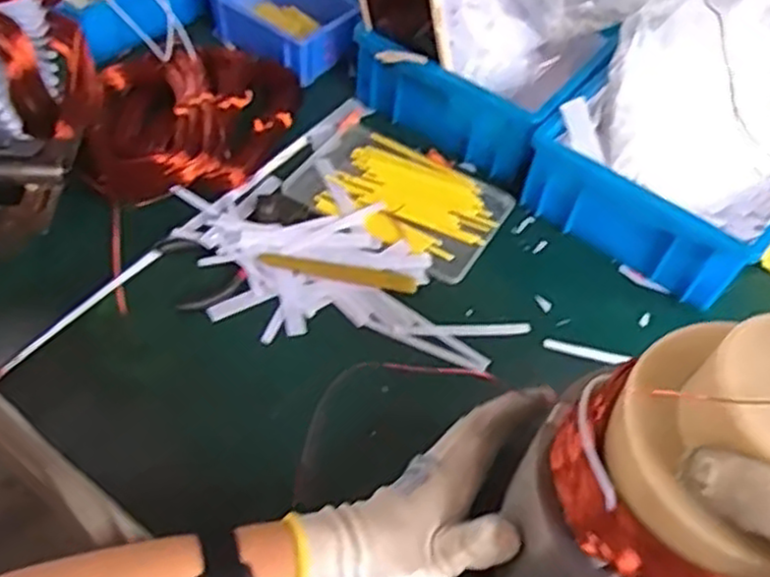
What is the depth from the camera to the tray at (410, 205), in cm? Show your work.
Opposite edges: (315, 151), (486, 247)
Physical span parallel to the image plane ~ 17.8 cm
Span in the image = sqrt((486 - 315)**2 + (247 - 151)**2) = 196 px
Focal length ~ 720 px
Depth = focal length * physical span / span in the image = 720 * 17.8 / 196 = 65.4 cm
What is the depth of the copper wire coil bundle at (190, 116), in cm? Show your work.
Opposite edges: (84, 135), (297, 112)
Physical span parallel to the image plane ~ 19.6 cm
Span in the image = sqrt((297 - 84)**2 + (135 - 112)**2) = 214 px
Depth = focal length * physical span / span in the image = 720 * 19.6 / 214 = 65.9 cm
